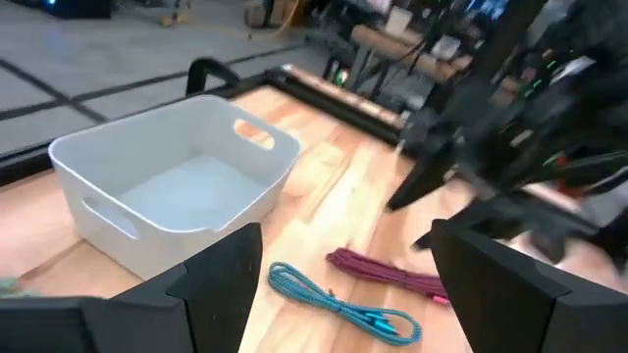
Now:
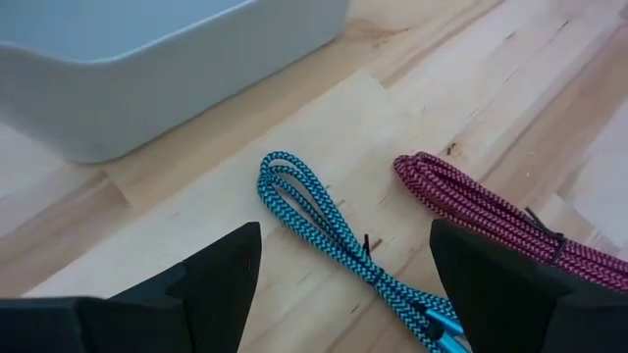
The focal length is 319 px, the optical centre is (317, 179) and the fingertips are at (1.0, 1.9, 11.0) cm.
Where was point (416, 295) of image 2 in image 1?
[361, 307]
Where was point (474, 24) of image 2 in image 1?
[335, 187]
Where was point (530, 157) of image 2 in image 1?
[382, 242]
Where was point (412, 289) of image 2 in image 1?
[359, 305]
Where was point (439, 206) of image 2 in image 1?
[354, 270]
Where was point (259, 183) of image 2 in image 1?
[270, 279]
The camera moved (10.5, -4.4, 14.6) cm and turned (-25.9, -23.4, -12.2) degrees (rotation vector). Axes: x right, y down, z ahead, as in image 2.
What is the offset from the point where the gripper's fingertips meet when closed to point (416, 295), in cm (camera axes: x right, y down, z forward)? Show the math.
Same point in image 1: (361, 307)
Lens distortion: small
With the camera's turn undone = (361, 307) rotated by (25.9, 23.4, 12.2) degrees = (485, 183)
Parallax in y = 183 - 295 = -112 px
Pixels from centre = 183 - 179 = 4 px
Depth = (focal length * move down - pixels from centre * move ahead) / parallax = (319 * (-4.4) - 4 * 14.6) / (-112) = (-1403.6 - 58.4) / (-112) = -1462 / (-112) = 13.1 cm
Right of the camera = (x - centre x) * depth / focal length = (416 - 317) * 13.1 / 319 = 4.1 cm
Down from the camera = (y - centre y) * depth / focal length = (295 - 179) * 13.1 / 319 = 4.8 cm
Offset = (right, down, depth) - fingertips = (4.1, 4.8, 13.1) - (1.0, 1.9, 11.0) = (3.1, 2.9, 2.1) cm
Is that point where the fingertips would close? no
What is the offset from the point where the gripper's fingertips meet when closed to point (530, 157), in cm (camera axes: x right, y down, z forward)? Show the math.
Same point in image 1: (382, 242)
Lens distortion: small, but the point shifts too little to triangulate reliably
Depth ≈ 18.7 cm
Right of the camera ≈ 12.7 cm
Down from the camera ≈ -1.3 cm
Offset = (right, down, depth) - fingertips = (12.7, -1.3, 18.7) - (1.0, 1.9, 11.0) = (11.7, -3.2, 7.7) cm
Is that point where the fingertips would close? no
